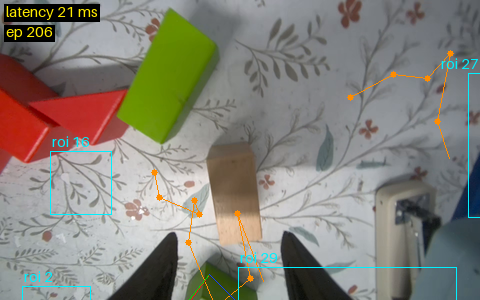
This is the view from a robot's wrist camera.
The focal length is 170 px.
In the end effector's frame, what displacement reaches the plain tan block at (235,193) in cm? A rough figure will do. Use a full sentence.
Your fingertips get to the plain tan block at (235,193) if you move the hand 0 cm to the right, 1 cm up and 2 cm forward.

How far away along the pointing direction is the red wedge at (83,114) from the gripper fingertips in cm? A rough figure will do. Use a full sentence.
Projected onto the approach axis, the distance from the fingertips to the red wedge at (83,114) comes to 3 cm.

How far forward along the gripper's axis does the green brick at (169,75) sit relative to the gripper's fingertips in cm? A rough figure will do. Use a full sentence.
The along-axis distance from the fingertips to the green brick at (169,75) works out to 3 cm.

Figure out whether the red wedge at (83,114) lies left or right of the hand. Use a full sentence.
Relative to the end effector, the red wedge at (83,114) falls on the left.

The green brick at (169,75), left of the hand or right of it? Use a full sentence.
Relative to the gripper, the green brick at (169,75) is on the left.

